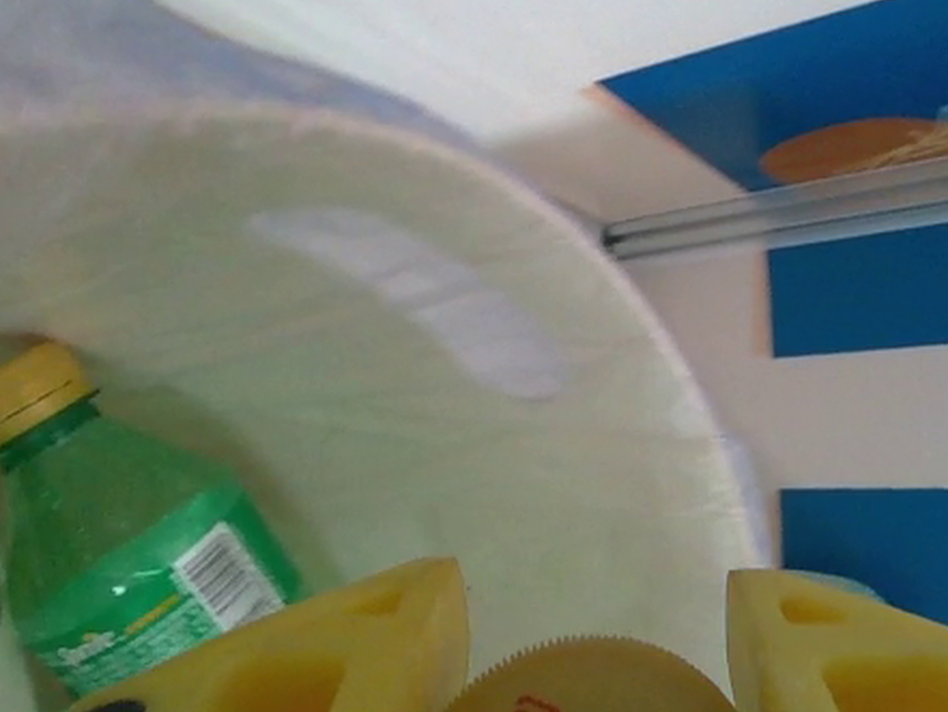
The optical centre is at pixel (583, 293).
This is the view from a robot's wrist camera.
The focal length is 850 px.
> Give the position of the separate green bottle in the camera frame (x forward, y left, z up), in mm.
(209, 109, -65)
